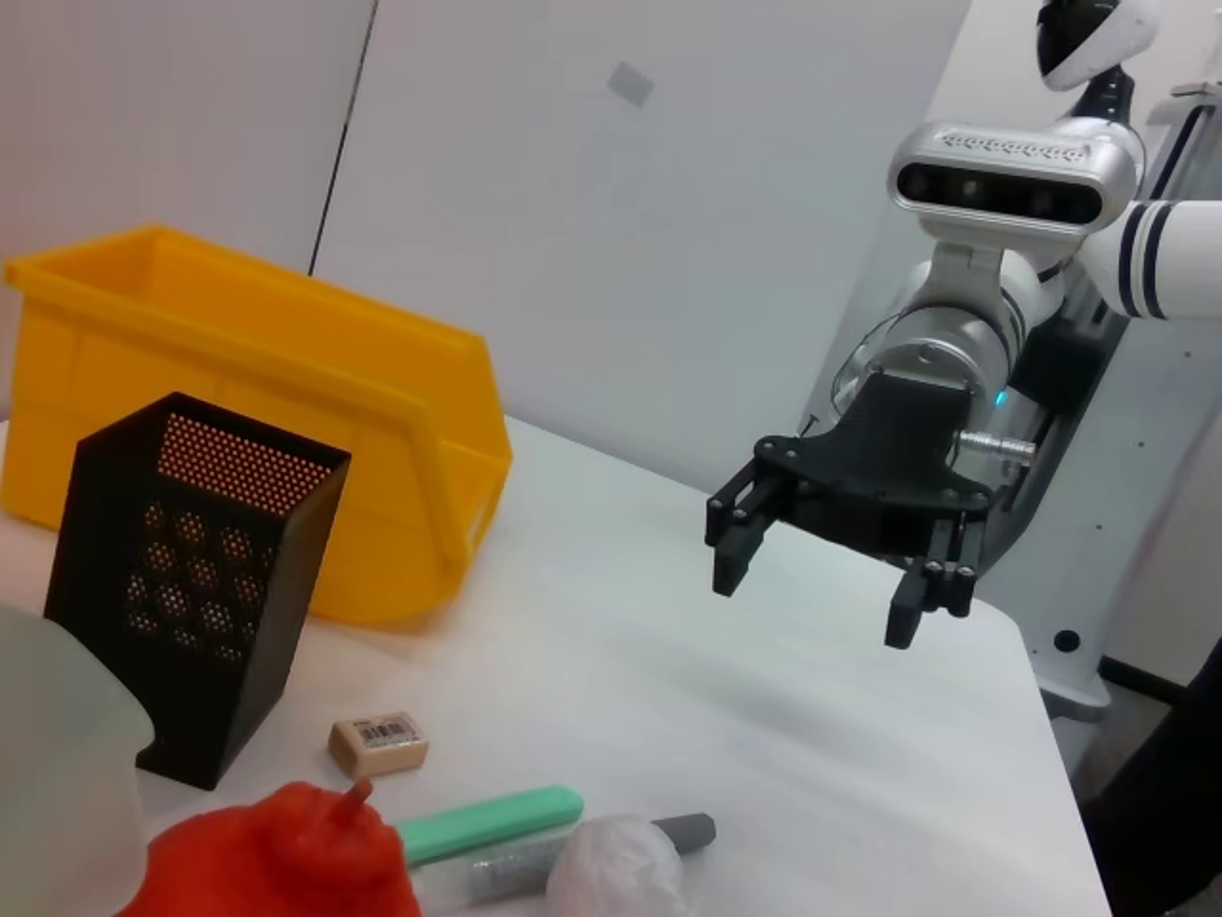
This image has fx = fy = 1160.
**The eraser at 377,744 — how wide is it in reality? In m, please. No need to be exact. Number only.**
0.02

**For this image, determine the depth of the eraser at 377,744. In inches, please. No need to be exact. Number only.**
17

